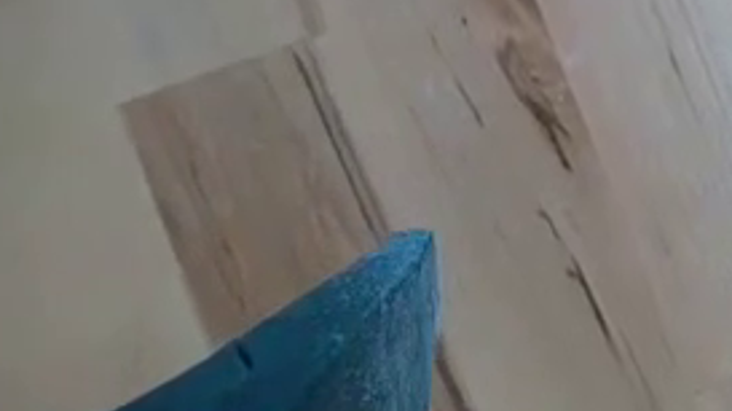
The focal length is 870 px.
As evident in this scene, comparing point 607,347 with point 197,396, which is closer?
point 197,396

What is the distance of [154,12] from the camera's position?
190mm

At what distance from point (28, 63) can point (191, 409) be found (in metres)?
0.139

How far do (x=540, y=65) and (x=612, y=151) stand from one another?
0.081ft

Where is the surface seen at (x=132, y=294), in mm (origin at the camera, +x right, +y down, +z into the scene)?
(-44, 17, 190)

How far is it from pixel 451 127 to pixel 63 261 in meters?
0.081

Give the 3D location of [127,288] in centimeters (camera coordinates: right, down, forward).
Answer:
(-4.5, 1.6, 19.0)

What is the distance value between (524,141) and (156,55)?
0.078 meters

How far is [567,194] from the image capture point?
18.5 centimetres

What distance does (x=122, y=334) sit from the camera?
19.0 cm

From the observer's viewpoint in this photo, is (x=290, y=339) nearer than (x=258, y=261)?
Yes

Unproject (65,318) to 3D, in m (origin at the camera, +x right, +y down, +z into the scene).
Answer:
(-0.057, 0.021, 0.191)

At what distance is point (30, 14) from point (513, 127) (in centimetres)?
10.0

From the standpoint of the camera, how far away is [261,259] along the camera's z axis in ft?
0.619

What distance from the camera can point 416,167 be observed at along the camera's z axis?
0.187m

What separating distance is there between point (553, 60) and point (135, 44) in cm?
8.7

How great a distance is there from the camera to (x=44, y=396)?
0.627 ft

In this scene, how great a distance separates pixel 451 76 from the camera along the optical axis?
0.186 meters

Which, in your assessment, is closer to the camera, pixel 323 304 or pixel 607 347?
pixel 323 304

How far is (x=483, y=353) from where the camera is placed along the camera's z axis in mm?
186

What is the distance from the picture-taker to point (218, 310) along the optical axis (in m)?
0.189
